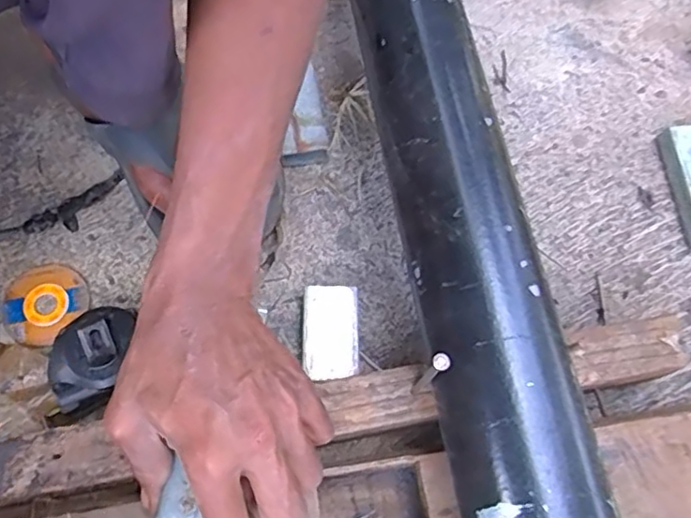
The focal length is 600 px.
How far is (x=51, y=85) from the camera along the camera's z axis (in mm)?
494

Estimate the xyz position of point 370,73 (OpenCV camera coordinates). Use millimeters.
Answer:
(16, -122, 397)

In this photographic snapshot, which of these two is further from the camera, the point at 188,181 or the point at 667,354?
the point at 667,354

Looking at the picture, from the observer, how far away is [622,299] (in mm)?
456

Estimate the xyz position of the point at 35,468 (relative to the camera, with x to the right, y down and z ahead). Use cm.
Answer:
(-17.6, 11.9, 33.2)

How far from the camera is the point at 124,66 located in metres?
0.296

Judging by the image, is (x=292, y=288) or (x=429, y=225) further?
(x=292, y=288)

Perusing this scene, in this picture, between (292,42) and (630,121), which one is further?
(630,121)

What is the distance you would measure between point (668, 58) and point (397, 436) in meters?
0.406

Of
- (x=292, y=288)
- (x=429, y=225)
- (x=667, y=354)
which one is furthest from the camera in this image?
(x=292, y=288)

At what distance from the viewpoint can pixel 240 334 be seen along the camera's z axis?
11.63 inches

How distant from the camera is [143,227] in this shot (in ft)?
1.484

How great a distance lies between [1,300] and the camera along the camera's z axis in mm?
421

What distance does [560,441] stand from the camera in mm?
289

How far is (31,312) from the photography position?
0.418m

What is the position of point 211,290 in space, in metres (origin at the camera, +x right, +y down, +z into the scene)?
(-0.067, 0.016, 0.296)

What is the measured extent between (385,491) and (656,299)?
9.73 inches

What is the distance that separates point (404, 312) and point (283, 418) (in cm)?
17.9

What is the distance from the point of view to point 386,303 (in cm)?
44.3

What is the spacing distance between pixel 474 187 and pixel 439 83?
75mm

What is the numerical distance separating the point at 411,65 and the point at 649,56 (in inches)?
11.37

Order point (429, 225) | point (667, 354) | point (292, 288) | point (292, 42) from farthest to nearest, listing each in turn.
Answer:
point (292, 288) > point (667, 354) > point (429, 225) > point (292, 42)

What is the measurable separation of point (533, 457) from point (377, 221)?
0.747ft
